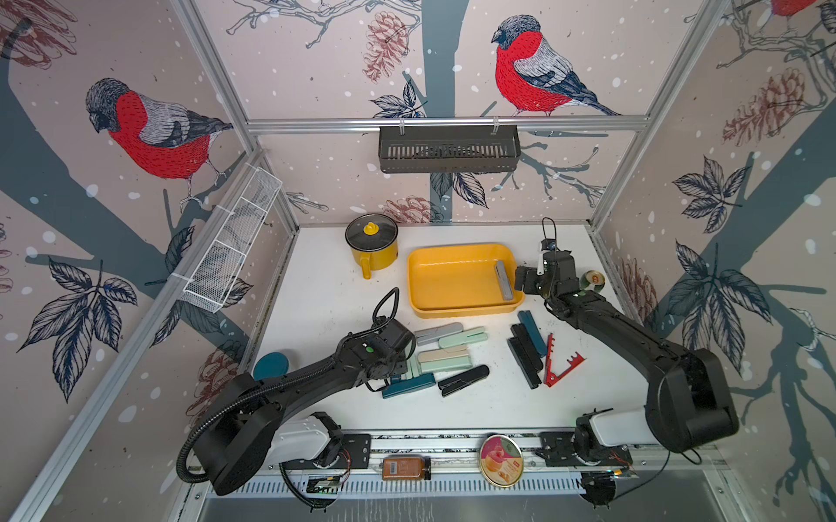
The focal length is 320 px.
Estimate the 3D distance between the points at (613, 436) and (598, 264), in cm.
65.6
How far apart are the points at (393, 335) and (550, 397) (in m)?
0.470
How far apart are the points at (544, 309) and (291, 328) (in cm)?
78.7
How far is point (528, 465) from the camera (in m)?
0.738
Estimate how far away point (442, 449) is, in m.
0.761
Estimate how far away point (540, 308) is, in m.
0.993
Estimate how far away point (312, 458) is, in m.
0.612
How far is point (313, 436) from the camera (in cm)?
59.5
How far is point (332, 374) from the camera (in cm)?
53.3
